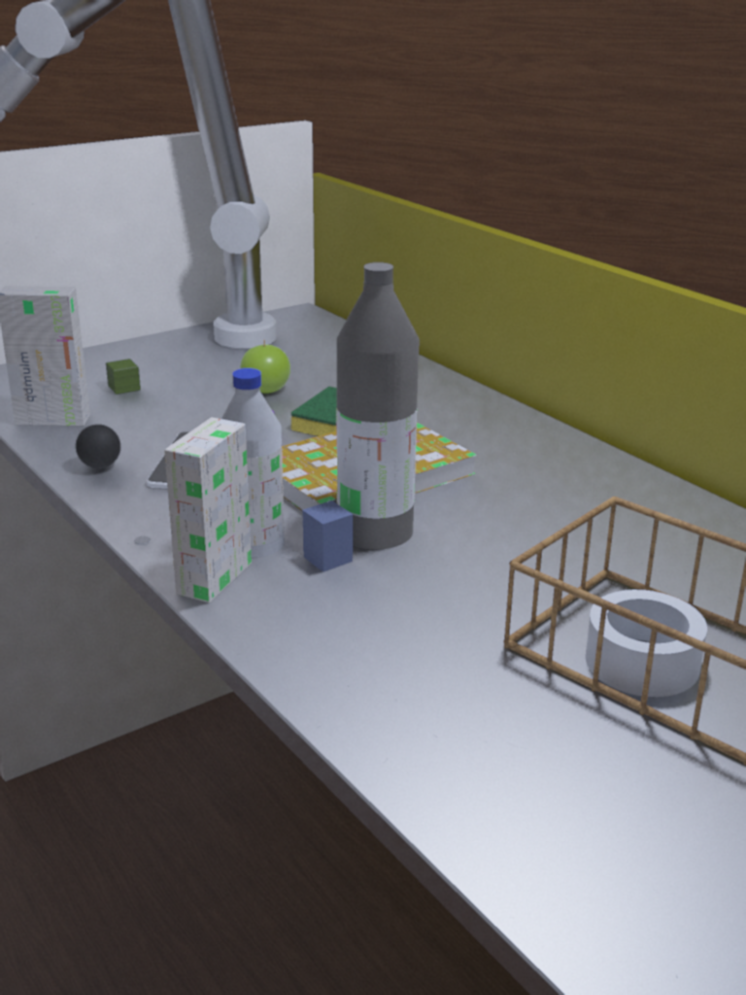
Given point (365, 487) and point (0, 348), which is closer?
point (365, 487)

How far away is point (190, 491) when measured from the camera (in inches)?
44.06

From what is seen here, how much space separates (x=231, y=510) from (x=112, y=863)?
0.992 meters

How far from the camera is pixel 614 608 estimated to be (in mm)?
996

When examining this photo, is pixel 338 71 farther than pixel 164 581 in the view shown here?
Yes

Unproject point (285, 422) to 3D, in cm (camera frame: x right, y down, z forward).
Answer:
(-12.3, -10.5, 159.0)

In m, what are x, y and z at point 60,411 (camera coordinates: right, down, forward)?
(-0.429, -0.118, 1.560)

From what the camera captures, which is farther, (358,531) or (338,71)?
(338,71)

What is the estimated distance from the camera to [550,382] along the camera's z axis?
161.6 cm

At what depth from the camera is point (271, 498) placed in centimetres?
123.4

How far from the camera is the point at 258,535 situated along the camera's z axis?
124.6 cm

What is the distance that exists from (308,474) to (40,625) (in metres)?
0.842

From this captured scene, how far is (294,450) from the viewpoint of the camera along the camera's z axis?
1443 millimetres

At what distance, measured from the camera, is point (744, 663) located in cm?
92.4

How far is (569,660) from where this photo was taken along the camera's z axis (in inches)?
42.92

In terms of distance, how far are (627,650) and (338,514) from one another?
0.352 meters

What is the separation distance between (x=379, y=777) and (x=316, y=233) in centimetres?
129.1
